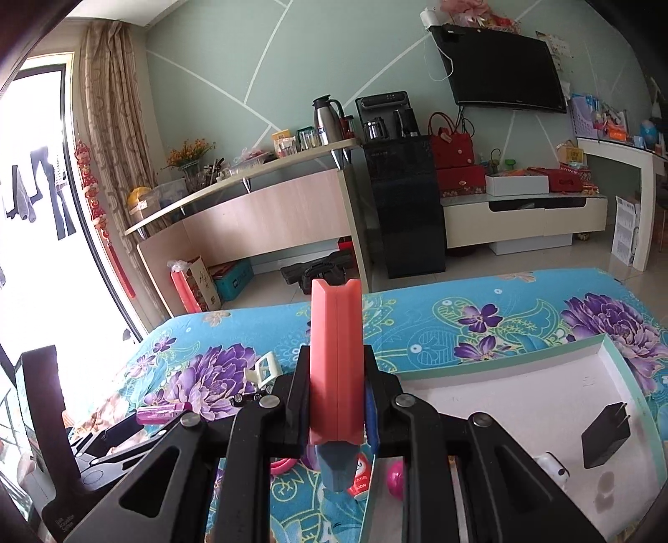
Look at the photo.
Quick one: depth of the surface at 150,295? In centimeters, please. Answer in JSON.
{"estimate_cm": 135.7}
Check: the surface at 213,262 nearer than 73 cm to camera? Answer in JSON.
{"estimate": false}
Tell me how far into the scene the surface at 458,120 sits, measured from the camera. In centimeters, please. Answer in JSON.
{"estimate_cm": 117.5}
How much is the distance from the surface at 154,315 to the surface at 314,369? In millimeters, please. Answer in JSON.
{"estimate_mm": 1766}
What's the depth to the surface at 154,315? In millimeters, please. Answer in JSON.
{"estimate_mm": 1399}
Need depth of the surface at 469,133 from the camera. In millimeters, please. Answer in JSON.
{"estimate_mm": 1183}
